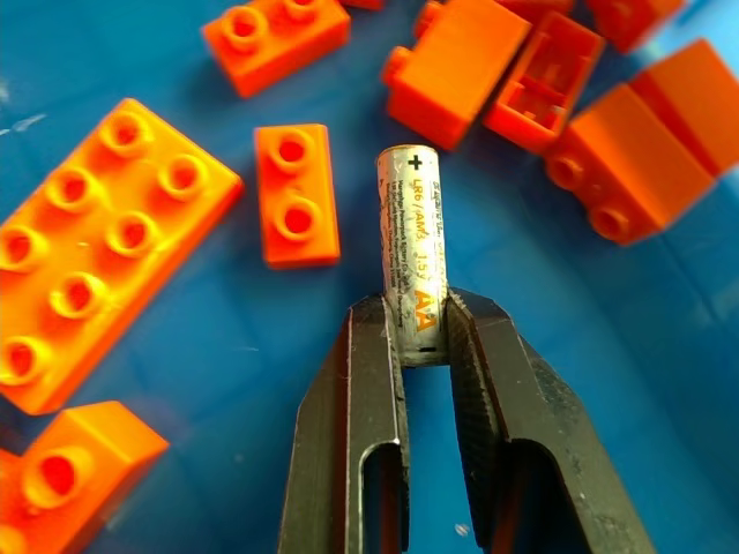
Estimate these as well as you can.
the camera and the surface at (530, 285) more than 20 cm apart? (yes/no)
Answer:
No.
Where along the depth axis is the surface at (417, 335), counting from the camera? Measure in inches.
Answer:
Approx. 3.4 in.
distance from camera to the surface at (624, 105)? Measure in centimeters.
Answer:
Approx. 10.5 cm.
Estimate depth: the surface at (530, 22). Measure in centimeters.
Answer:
Approx. 11.6 cm.
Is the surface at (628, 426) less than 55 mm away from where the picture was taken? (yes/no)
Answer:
No.
